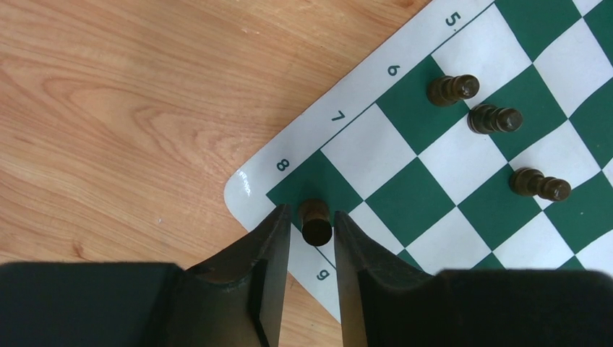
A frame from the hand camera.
Could you tell me how far apart the board at (382, 153) and the dark pawn at (530, 184) really are? Answer in a sentence.

The dark pawn at (530, 184) lies at a distance from the board at (382, 153) of about 7.9 centimetres.

the brown pawn at (314, 211), width
Answer in a sentence.

The width of the brown pawn at (314, 211) is 1.3 centimetres.

